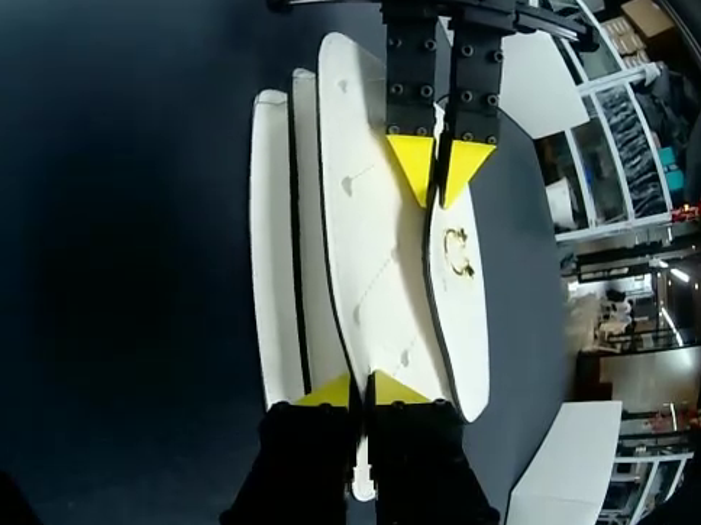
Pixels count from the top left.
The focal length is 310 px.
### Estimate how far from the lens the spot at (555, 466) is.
314mm.

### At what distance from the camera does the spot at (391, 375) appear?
120mm.

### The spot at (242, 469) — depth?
116mm.

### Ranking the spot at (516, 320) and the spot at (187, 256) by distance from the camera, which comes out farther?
The spot at (516, 320).

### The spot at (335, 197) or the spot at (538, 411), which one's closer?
The spot at (335, 197).

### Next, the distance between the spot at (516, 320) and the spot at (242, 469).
332mm.

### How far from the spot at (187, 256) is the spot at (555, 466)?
536mm.

